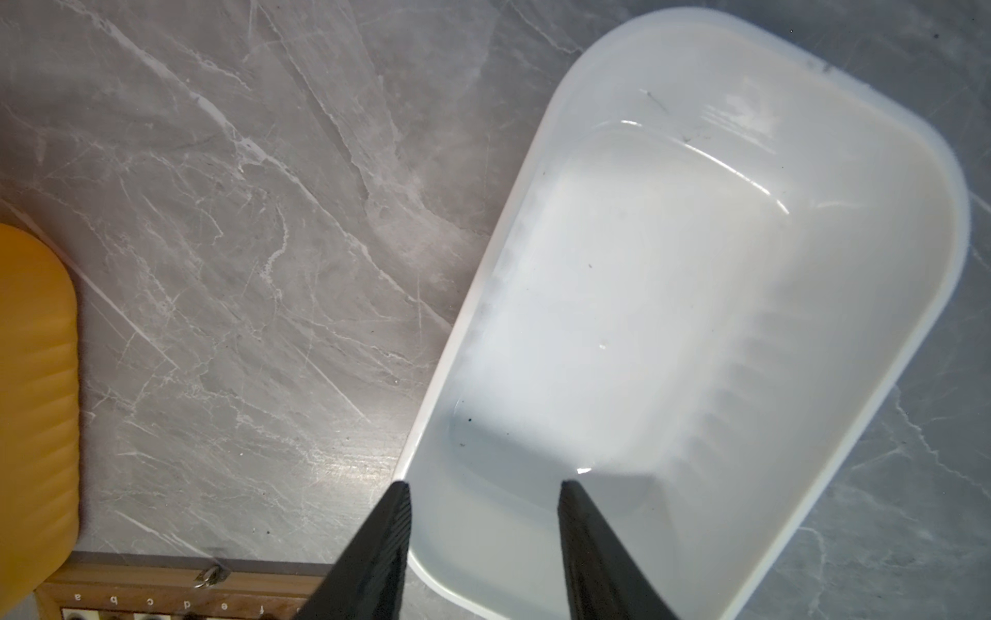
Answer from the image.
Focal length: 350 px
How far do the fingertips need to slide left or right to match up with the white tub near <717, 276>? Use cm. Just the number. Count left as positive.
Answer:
-13.0
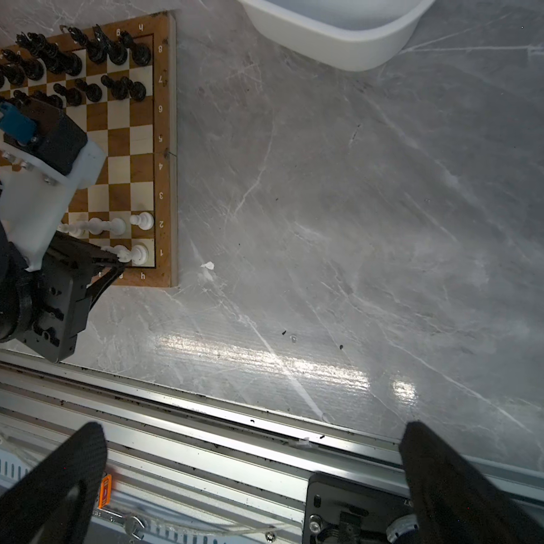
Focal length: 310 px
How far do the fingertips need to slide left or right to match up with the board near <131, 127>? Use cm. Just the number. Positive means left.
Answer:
+11.4
